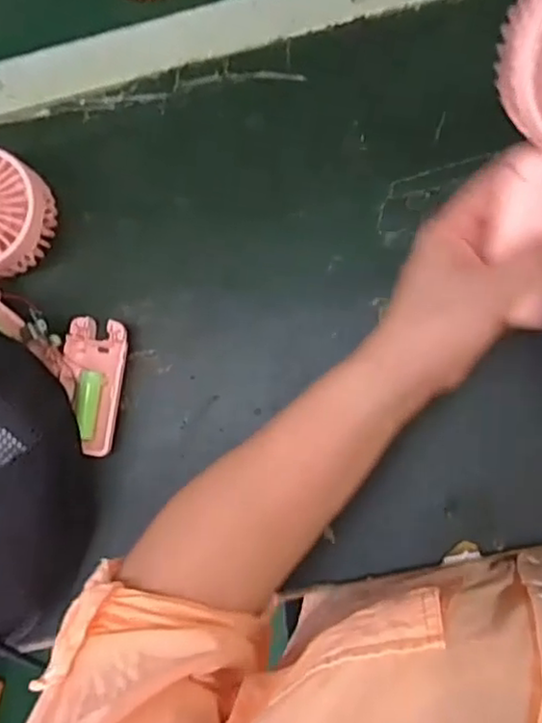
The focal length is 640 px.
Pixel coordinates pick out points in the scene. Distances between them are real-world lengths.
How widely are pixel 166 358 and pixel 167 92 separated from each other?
0.655ft

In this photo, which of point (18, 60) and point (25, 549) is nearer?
point (25, 549)

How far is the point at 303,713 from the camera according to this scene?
0.259 meters

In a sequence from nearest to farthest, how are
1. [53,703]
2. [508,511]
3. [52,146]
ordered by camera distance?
[53,703], [508,511], [52,146]

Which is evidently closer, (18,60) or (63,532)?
(63,532)

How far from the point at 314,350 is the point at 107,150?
22.3 cm

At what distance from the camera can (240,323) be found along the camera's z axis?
0.473m

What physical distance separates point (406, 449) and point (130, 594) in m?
0.198

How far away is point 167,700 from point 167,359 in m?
0.245

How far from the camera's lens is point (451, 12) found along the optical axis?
0.445 meters

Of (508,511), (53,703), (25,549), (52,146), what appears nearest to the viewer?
(53,703)

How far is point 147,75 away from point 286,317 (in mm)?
212

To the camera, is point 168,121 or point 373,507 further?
point 168,121

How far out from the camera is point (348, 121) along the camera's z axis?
0.463m

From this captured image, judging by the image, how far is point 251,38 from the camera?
48.5 cm

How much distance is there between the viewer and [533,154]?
32.3 cm

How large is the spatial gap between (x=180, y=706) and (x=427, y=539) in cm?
19.4

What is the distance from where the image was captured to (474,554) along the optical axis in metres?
0.413

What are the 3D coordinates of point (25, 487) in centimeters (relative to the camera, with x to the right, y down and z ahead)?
(-15.7, 8.3, 45.2)

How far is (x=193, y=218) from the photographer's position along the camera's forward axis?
0.489m

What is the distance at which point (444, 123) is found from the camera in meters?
0.442

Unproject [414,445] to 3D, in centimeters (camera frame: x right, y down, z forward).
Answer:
(10.2, 5.9, 43.5)

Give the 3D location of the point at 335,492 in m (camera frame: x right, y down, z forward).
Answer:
(0.039, 0.076, 0.366)
